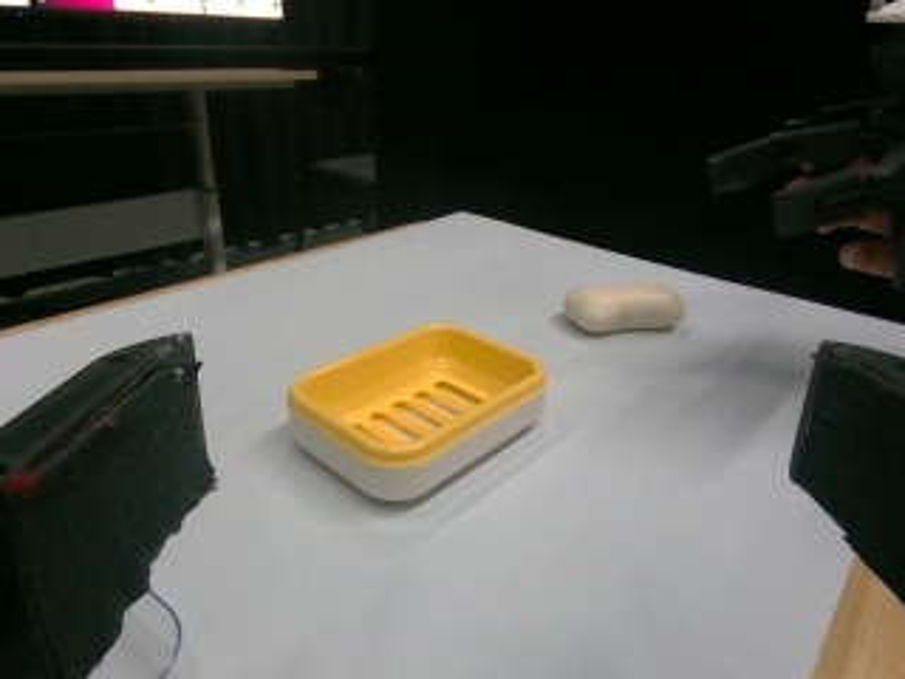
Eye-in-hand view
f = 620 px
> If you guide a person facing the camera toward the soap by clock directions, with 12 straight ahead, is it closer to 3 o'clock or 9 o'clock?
9 o'clock
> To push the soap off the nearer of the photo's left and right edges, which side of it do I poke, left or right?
left
